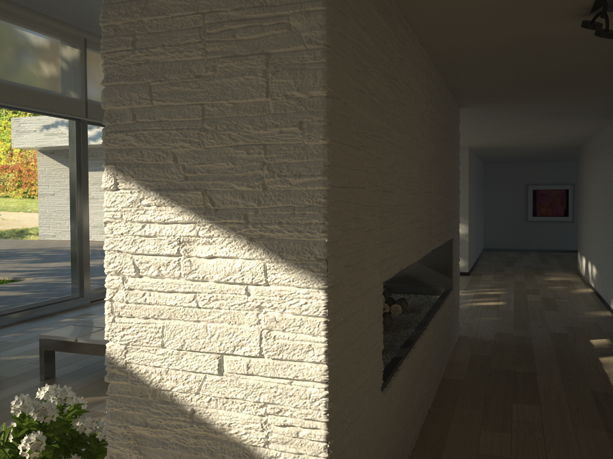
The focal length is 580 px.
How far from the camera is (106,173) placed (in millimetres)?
1697

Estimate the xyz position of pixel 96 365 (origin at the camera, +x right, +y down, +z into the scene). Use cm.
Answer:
(-150, 97, 418)

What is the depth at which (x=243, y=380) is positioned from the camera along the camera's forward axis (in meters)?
1.58

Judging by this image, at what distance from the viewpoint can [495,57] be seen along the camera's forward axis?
10.4 feet

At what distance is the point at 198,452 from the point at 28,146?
499 cm

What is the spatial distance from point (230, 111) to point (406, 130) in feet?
3.75

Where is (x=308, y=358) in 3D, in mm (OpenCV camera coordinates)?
(5, 334, 1515)

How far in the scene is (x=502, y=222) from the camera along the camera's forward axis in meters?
12.9

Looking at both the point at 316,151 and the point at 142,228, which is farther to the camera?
the point at 142,228

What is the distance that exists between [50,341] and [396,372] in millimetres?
2463

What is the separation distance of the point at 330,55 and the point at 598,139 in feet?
21.4

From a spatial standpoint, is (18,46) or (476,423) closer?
(476,423)

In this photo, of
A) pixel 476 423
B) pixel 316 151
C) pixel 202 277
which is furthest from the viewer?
pixel 476 423

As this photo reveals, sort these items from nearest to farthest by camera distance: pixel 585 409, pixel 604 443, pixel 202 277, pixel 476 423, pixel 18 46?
pixel 202 277 < pixel 604 443 < pixel 476 423 < pixel 585 409 < pixel 18 46

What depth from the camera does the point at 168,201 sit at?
1.63 metres

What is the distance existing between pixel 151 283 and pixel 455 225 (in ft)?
11.1

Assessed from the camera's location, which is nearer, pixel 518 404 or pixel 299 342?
pixel 299 342

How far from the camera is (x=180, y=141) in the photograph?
1601 mm

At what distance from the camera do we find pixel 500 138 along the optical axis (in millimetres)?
7496

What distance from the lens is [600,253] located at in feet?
22.1

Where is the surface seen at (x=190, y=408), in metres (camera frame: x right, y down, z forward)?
(-0.32, 0.50, 1.64)

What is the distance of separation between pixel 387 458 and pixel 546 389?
186cm

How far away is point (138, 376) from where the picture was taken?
5.56 feet
